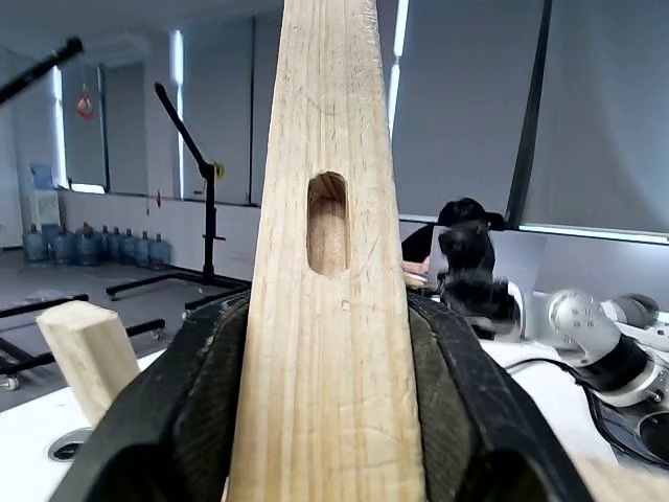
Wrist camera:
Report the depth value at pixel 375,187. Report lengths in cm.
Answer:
The depth is 9.1 centimetres.
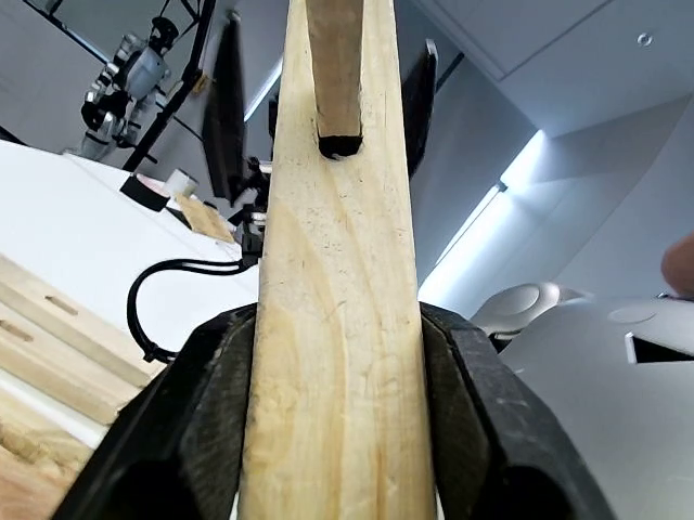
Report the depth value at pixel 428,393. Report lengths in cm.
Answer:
The depth is 7.7 centimetres.
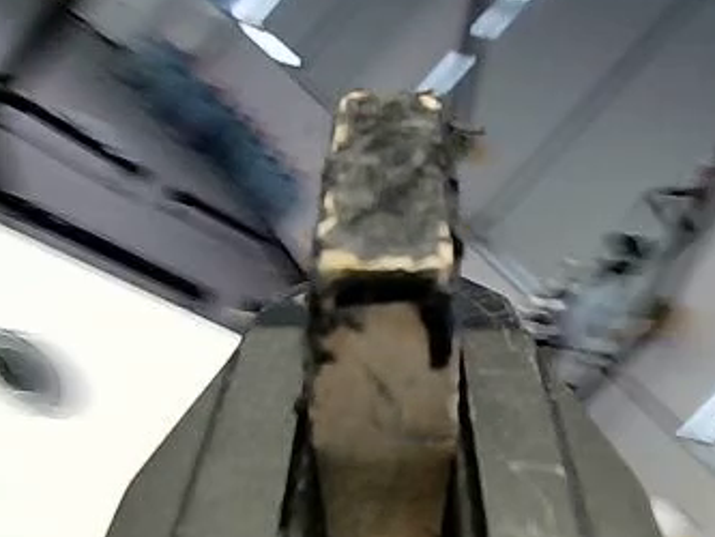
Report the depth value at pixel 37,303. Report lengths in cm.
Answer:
The depth is 39.6 centimetres.
